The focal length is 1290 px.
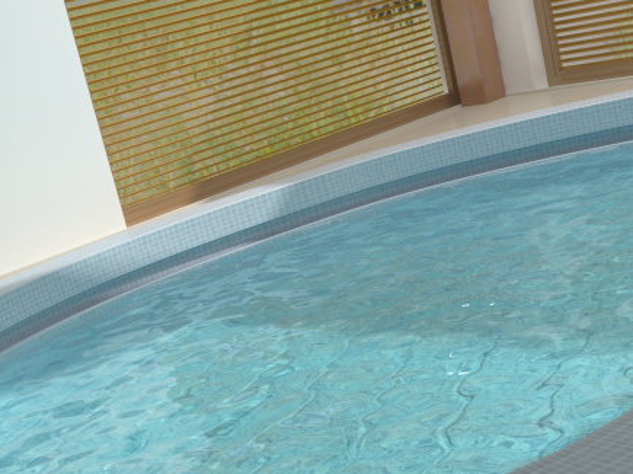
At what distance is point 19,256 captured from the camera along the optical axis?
899cm

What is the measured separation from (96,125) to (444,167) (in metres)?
2.65

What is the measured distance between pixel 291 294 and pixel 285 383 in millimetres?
1737

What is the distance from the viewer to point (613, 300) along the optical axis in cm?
588

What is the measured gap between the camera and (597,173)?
29.2 ft

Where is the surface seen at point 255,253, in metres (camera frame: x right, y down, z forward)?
(-0.43, 0.12, 9.00)

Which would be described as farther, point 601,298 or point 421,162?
point 421,162

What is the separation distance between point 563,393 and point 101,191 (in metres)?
5.35

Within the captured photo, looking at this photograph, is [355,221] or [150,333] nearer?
[150,333]

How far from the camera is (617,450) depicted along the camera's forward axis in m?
3.35

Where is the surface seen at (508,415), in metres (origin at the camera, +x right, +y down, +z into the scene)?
(0.71, 0.66, 4.75)

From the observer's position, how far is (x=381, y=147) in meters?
10.8

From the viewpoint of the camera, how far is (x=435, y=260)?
748cm

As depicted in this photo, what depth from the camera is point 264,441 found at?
5095 millimetres

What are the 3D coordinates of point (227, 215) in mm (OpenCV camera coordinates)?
(-631, -146, 9204)

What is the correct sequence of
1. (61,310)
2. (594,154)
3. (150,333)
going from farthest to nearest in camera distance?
(594,154)
(61,310)
(150,333)

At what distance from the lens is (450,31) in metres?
12.1

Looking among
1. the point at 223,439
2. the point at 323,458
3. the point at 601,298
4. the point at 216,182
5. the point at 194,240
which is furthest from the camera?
the point at 216,182

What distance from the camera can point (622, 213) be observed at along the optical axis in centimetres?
757

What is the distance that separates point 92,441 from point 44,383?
130cm

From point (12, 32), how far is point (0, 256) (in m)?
1.55

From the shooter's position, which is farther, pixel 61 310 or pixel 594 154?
pixel 594 154

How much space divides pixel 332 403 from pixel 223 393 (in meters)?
0.71
